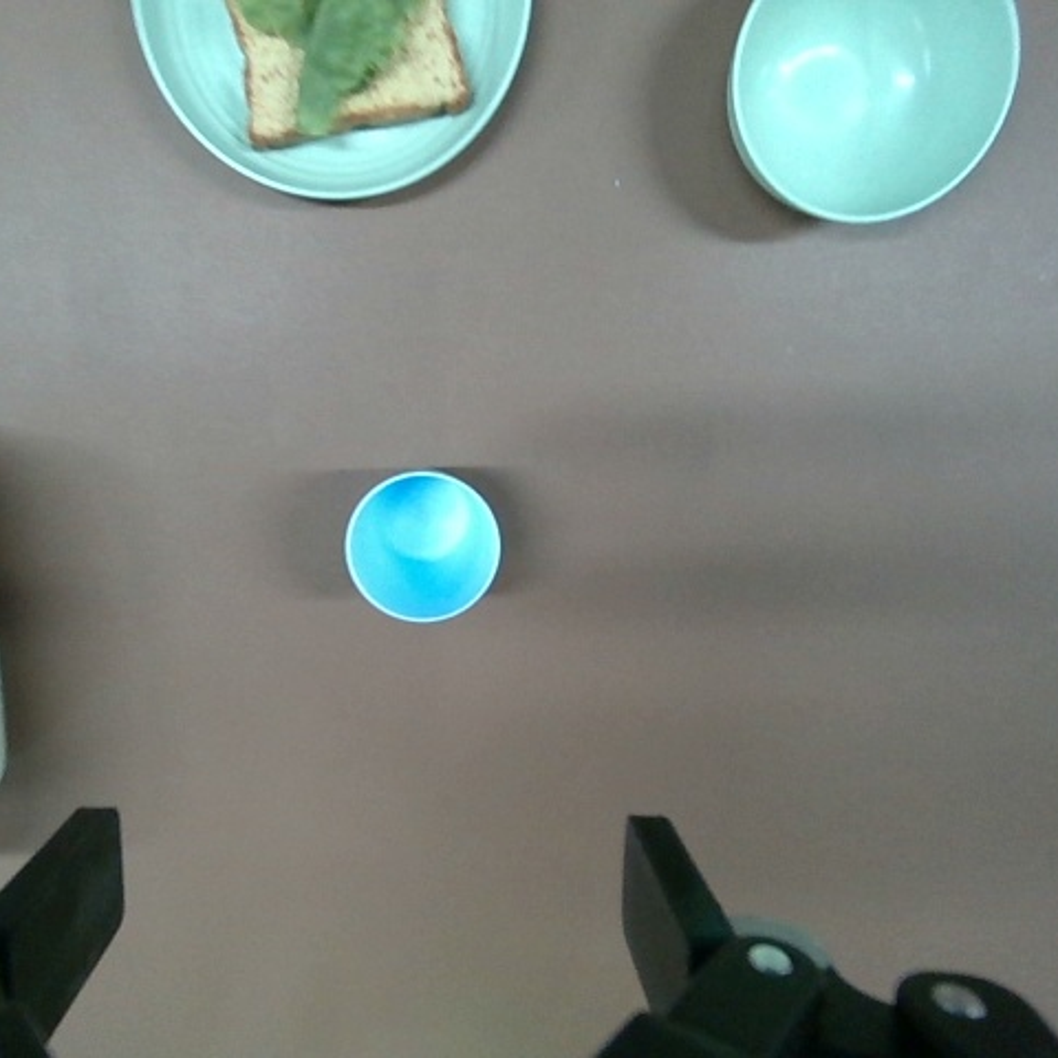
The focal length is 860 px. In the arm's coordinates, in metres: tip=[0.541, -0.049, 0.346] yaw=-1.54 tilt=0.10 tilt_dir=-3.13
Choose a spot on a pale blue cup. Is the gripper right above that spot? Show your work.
Pale blue cup: at (424, 534)
Going straight down, the gripper lands at: (411, 532)
Error right in the picture ≈ 0.008 m
Error up in the picture ≈ -0.001 m
Picture right, in the arm's axes = (cos(yaw), sin(yaw)) = (cos(-1.54), sin(-1.54)) = (0.031, -1.000)
Picture up, in the arm's axes = (-sin(yaw), cos(yaw)) = (1.000, 0.031)
Move = error right · picture right + error up · picture up = 0.008 · (0.031, -1.000) + (-0.001) · (1.000, 0.031) = (-0.001, -0.008) m
New position = tip + move = (0.541, -0.049) + (-0.001, -0.008) = (0.540, -0.057) m
Length of the move = √((-0.001)² + (-0.008)²) = 0.008 m
Lined up (within 0.02 m)? 0.008 < 0.02, so yes
